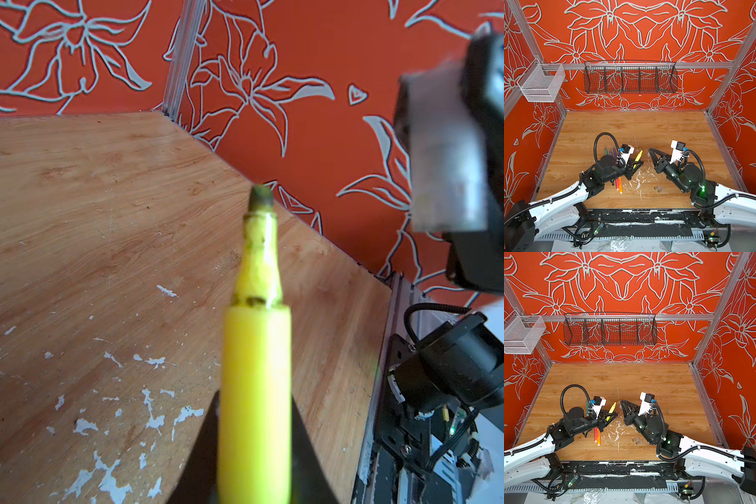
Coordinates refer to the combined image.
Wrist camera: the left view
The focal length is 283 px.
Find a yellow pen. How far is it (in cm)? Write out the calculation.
Position in the image: (256, 349)
Opposite edges: (223, 344), (292, 345)
Span in the image = √((292 - 223)² + (345 - 344)²) = 69 px
Actual span ≈ 1.5 cm
Distance = focal length · actual span / span in the image = 283 · 1.5 / 69 = 6.2 cm
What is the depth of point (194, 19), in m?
0.697
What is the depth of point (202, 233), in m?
0.482
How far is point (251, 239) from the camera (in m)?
0.065
